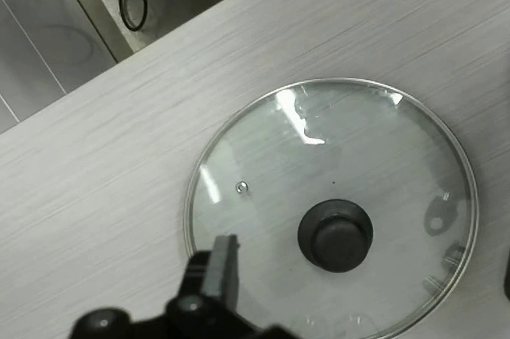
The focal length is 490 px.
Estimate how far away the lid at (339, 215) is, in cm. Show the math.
Real span ≈ 24.6 cm
Opposite edges: (250, 104), (420, 317)
Apparent span = √((420 − 250)² + (317 − 104)²) = 273 px
Depth = focal length × real span / apparent span = 490 × 24.6 / 273 = 44.2 cm
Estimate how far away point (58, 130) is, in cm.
40.6
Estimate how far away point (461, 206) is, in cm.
42.6
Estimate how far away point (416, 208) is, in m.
0.426
